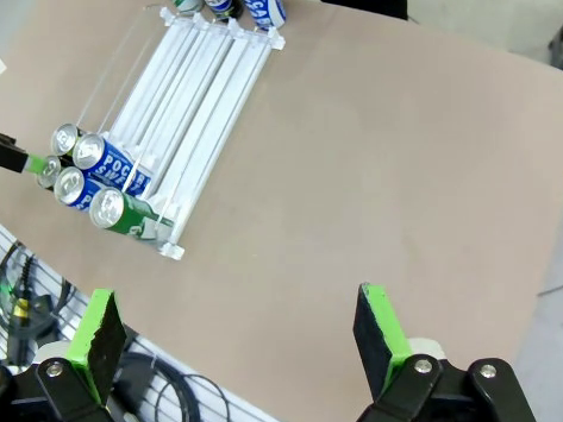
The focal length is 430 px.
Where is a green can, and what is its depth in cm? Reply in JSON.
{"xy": [117, 212], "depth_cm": 50.2}
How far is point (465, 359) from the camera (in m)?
0.442
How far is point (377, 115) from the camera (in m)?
0.583
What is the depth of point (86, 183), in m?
0.540
